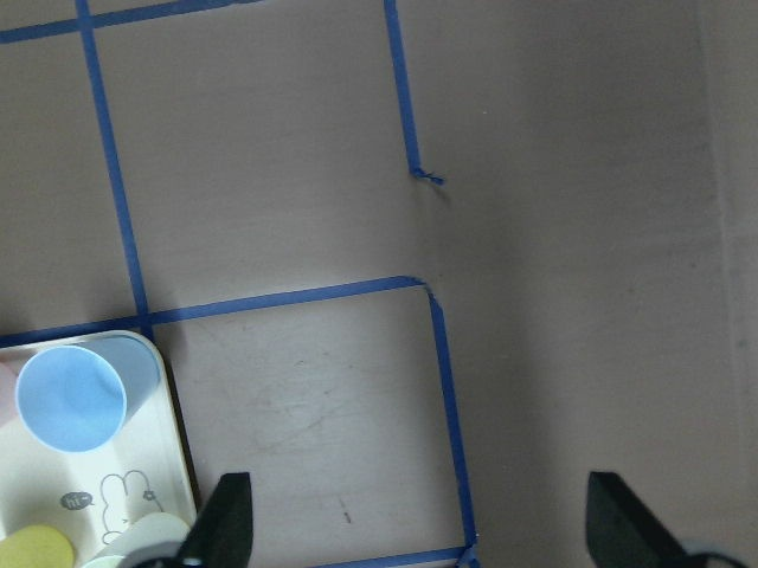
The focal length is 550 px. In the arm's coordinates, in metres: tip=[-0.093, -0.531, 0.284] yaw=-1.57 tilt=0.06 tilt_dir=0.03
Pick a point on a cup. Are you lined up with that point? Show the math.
Cup: pixel (79, 391)
Spot straight below the gripper: (400, 335)
Error right in the image ≈ -0.255 m
Error up in the image ≈ -0.038 m
Image right, in the arm's axes = (cos(yaw), sin(yaw)) = (cos(-1.57), sin(-1.57)) = (0.001, -1.000)
Image up, in the arm's axes = (-sin(yaw), cos(yaw)) = (1.000, 0.001)
Move = error right * image right + error up * image up = -0.255 * (0.001, -1.000) + (-0.038) * (1.000, 0.001) = (-0.038, 0.255) m
Target = tip + move = (-0.093, -0.531) + (-0.038, 0.255) = (-0.131, -0.276) m
Distance to move = sqrt((-0.038)^2 + 0.255^2) = 0.258 m
Lined up (within 0.02 m)? 0.258 >= 0.02, so no
